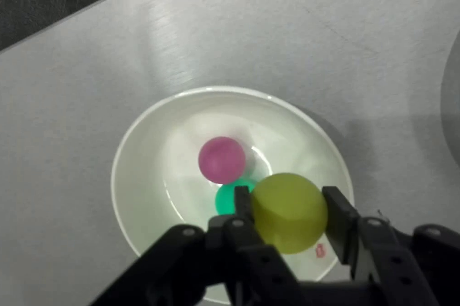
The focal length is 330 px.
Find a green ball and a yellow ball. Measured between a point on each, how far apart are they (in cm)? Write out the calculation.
Green ball: at (227, 200), depth ≈ 28.1 cm
Yellow ball: at (289, 213), depth ≈ 16.1 cm
Difference in the image plane ≈ 2.9 cm
Depth difference = 28.1 − 16.1 = 12.0 cm
Total distance = √(difference in the image plane² + depth difference²) = √(2.9² + 12.0²) = 12.3 cm
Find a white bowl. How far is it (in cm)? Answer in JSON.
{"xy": [144, 181], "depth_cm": 29.2}
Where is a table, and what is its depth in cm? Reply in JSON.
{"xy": [20, 150], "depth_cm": 36.0}
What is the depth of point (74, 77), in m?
0.32
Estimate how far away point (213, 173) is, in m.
0.28
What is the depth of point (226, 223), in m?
0.13
